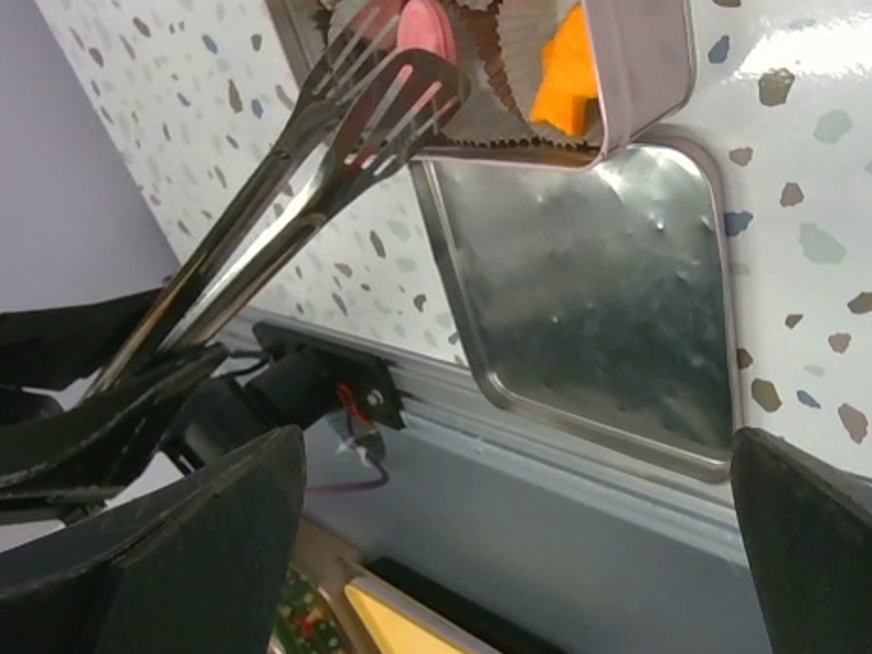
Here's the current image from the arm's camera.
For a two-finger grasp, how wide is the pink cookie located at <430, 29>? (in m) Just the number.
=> 0.018
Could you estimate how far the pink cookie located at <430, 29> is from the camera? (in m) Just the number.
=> 0.289
